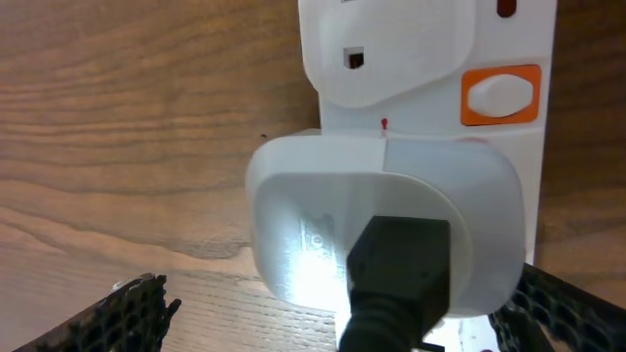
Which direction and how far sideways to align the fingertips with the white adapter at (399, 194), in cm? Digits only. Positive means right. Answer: +1.9
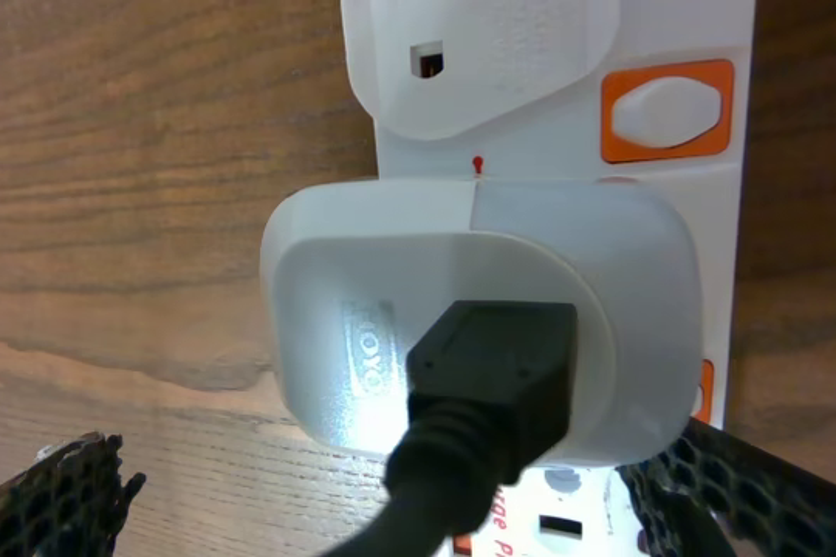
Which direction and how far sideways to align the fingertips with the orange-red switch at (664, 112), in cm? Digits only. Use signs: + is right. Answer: +5.4
